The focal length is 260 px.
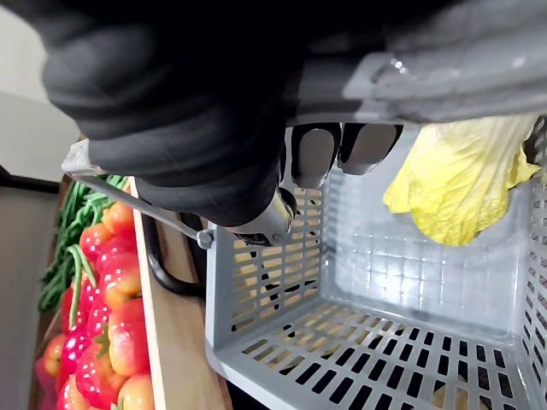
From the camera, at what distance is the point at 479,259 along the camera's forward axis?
0.262 meters

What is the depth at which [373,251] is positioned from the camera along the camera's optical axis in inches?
12.91

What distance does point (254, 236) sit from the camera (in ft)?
0.344

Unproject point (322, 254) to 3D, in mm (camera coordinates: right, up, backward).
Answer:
(80, -58, -364)

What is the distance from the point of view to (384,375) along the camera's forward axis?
21.4 cm

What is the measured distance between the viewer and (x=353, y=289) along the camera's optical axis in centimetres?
34.1

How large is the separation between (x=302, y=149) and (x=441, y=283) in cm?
28.3

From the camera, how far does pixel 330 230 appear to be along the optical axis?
1.178ft

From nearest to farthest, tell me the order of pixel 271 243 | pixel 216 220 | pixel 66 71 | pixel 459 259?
pixel 66 71, pixel 216 220, pixel 271 243, pixel 459 259

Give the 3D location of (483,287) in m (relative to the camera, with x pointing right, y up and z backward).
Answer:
(0.219, -0.075, -0.257)

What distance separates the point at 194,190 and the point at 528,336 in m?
0.317

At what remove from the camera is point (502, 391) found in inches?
7.89

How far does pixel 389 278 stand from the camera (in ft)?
1.034

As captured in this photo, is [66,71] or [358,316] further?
[358,316]

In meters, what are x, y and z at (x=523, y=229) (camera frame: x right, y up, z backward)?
(0.245, -0.015, -0.241)

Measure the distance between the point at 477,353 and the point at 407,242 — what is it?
12.4 centimetres

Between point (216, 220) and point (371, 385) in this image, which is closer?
point (216, 220)

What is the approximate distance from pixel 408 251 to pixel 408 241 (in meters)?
0.012

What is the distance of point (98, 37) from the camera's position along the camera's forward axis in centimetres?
3.8

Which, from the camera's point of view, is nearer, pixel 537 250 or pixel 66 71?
pixel 66 71

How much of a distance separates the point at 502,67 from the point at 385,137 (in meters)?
0.040

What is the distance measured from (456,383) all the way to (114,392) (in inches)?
12.74

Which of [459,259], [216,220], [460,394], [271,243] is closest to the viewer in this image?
[216,220]
